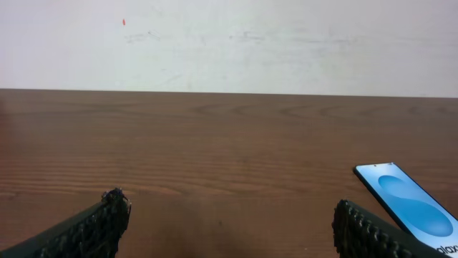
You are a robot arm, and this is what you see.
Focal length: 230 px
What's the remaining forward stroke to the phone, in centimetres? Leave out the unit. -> 15.3
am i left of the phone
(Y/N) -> Y
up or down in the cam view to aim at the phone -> down
